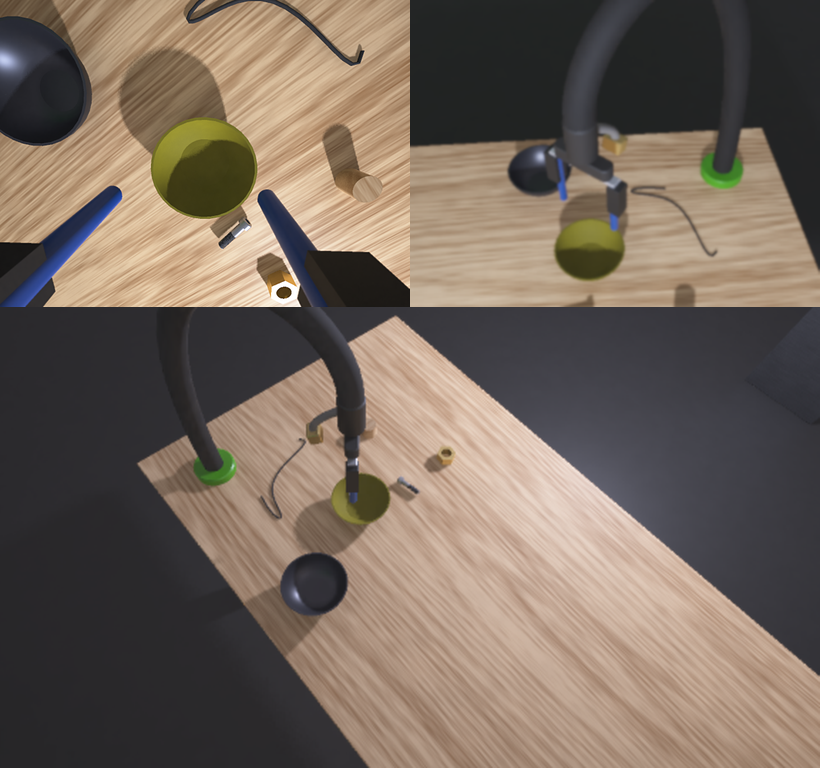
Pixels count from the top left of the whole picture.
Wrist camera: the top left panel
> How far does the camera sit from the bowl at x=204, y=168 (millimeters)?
249 mm or so.
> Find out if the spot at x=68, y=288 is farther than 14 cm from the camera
yes
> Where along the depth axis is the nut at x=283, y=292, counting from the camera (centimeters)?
The depth is 28.5 cm.
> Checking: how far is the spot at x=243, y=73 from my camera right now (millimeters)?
Approximately 223 mm.
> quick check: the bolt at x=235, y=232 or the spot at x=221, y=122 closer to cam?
The spot at x=221, y=122 is nearer the lens.
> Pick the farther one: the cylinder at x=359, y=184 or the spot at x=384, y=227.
The spot at x=384, y=227.
